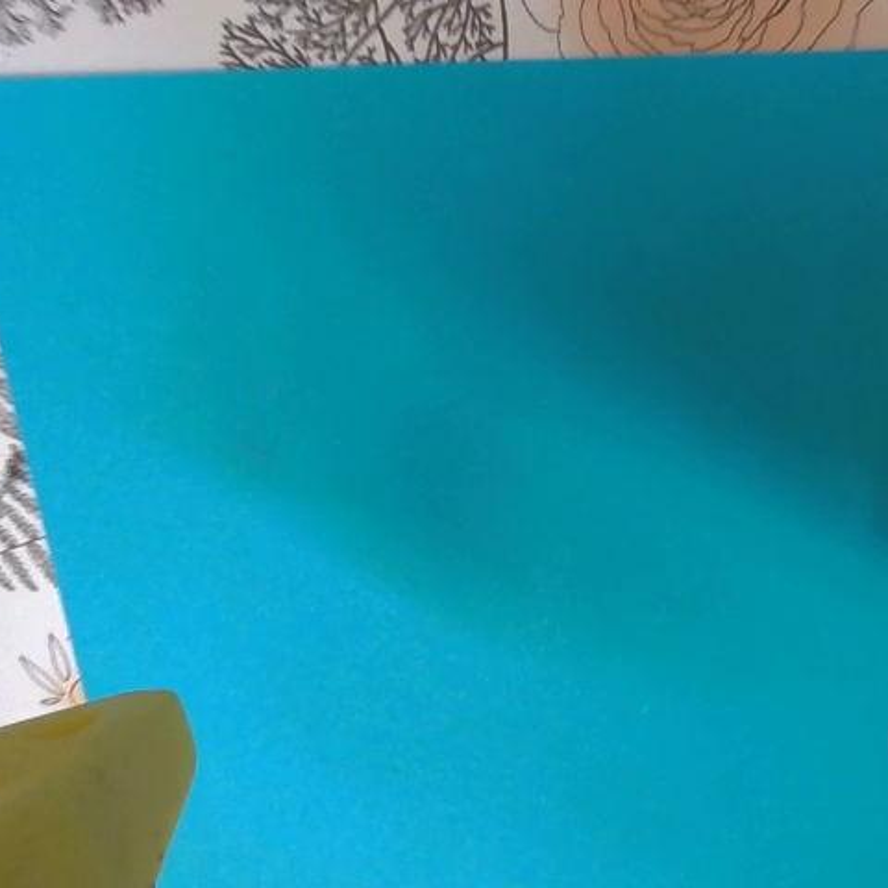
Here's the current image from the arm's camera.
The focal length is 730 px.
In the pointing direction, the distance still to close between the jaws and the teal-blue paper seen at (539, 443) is 3.6 cm.
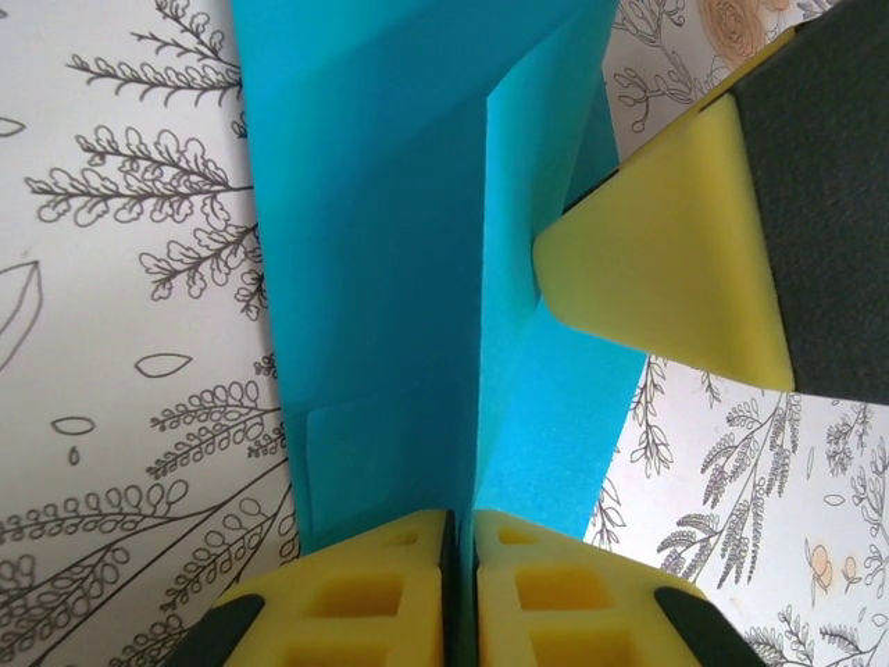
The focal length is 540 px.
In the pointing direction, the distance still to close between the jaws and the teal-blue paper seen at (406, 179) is 3.3 cm.
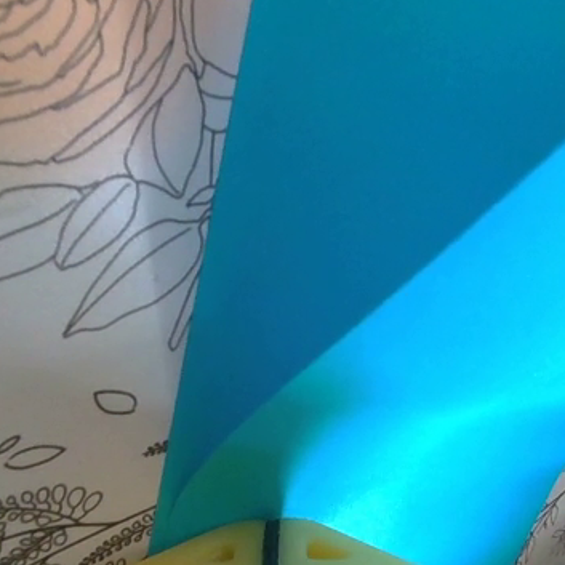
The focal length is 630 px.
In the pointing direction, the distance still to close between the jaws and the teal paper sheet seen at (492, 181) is 0.6 cm.
